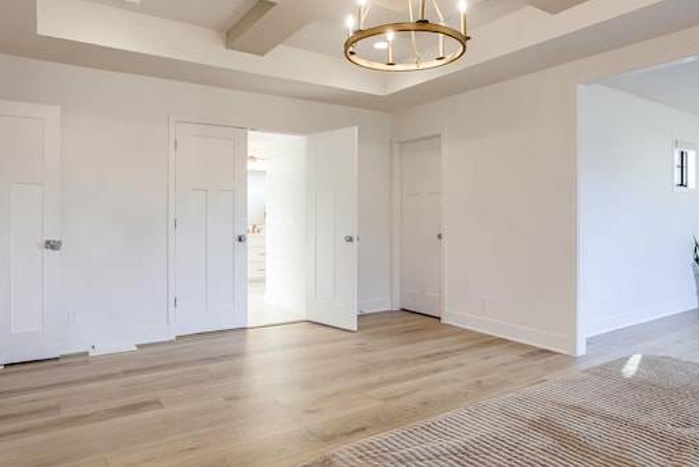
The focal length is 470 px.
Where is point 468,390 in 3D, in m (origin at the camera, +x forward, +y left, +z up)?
(3.23, -0.80, -1.06)

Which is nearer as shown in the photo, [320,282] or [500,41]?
[500,41]

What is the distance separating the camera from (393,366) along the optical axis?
12.3ft

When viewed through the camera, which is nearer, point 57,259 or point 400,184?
point 57,259

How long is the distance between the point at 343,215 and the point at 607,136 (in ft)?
9.63

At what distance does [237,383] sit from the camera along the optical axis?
331 cm

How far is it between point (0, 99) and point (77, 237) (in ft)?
4.15

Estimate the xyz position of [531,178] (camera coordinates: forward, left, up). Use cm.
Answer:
(444, -169, 52)

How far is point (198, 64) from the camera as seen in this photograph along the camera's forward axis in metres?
4.00

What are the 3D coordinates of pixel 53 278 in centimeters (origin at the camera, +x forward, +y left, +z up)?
(379, 246, -37)

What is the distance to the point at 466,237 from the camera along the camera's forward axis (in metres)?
5.05

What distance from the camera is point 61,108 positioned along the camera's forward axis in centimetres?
393

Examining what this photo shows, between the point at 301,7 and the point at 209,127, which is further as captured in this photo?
the point at 209,127

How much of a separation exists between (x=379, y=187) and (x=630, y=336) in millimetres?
3110

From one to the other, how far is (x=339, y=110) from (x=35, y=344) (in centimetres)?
390

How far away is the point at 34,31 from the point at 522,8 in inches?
145

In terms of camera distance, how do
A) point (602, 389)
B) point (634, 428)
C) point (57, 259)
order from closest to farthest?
point (634, 428), point (602, 389), point (57, 259)

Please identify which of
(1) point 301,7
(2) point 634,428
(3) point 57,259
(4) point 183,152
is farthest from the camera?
(4) point 183,152

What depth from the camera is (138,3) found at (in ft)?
11.5

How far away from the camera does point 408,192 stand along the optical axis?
5.93 metres

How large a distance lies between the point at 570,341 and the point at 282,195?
374 cm

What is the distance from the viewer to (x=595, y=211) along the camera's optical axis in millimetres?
4965

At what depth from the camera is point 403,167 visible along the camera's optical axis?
602 cm
